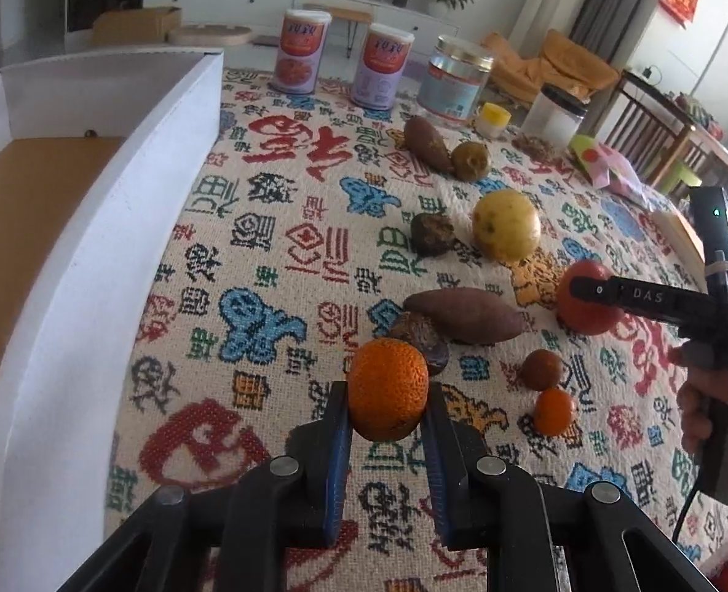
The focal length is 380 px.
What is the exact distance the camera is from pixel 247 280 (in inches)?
10.48

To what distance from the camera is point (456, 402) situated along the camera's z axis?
0.244 meters

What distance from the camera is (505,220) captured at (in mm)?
308

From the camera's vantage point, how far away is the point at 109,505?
0.490 ft

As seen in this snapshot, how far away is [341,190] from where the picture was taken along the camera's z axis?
359mm

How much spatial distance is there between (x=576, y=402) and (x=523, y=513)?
25.2 centimetres

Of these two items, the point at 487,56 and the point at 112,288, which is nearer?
the point at 112,288

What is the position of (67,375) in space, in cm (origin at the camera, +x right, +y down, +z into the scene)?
(-13.0, 3.4, 12.6)

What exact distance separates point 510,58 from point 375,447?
7.571 ft

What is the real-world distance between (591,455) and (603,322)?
11.9 centimetres

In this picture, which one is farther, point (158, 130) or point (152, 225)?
point (152, 225)

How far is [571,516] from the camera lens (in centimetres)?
6.1

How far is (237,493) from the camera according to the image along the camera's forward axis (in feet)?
0.218

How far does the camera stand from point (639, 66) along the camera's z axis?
167.9 centimetres

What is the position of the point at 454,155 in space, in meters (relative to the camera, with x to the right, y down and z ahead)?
(0.104, -0.163, 0.411)

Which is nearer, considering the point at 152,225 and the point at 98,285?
the point at 98,285

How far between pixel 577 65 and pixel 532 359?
2.504 meters

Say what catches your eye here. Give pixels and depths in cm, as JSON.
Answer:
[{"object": "white box", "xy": [81, 283], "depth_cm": 13.6}, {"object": "orange tangerine", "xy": [388, 389], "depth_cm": 10.9}, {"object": "brown fruit", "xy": [540, 369], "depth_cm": 24.9}, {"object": "sweet potato", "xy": [465, 314], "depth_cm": 25.4}]
